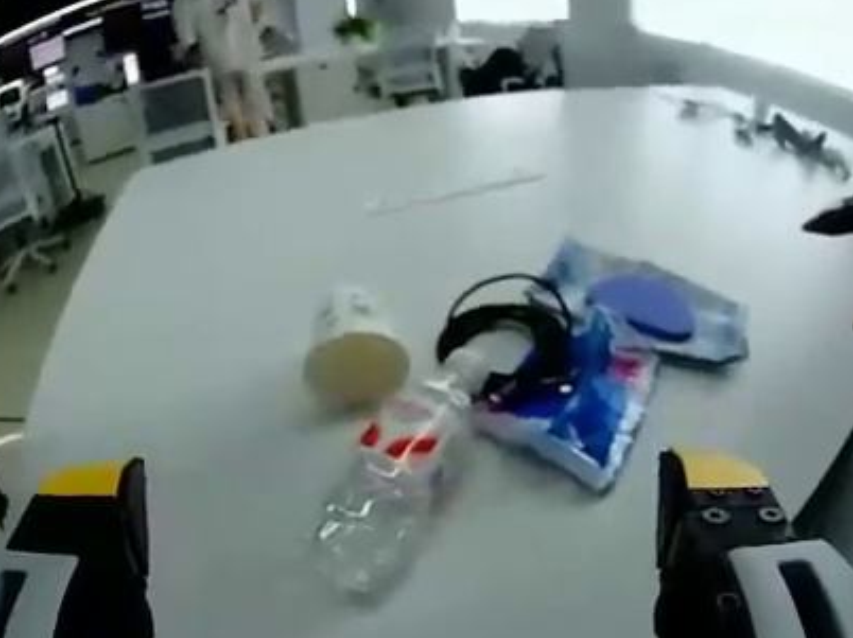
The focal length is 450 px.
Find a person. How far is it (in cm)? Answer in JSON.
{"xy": [221, 47], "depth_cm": 224.9}
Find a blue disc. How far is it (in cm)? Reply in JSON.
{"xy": [652, 310], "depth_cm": 36.3}
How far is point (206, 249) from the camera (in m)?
0.579
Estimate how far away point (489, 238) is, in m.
0.526
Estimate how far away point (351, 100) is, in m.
3.180
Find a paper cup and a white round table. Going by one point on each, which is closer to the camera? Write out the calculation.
Paper cup: at (355, 348), depth ≈ 30.7 cm
White round table: at (259, 193), depth ≈ 73.1 cm
Compare the depths: 30.7 < 73.1
Closer: paper cup
